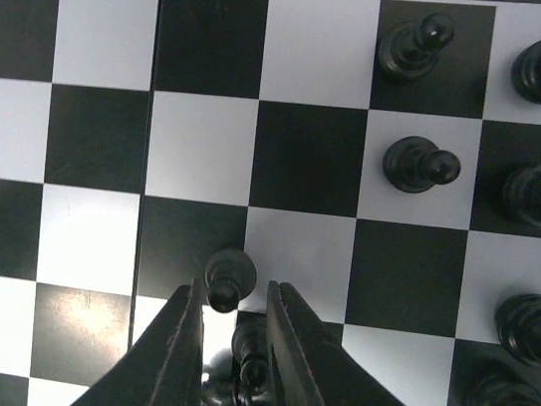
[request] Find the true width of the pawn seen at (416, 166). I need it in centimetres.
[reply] About 1.5 centimetres, judging by the image.
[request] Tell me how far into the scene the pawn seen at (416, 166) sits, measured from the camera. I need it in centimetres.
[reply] Roughly 10.0 centimetres.
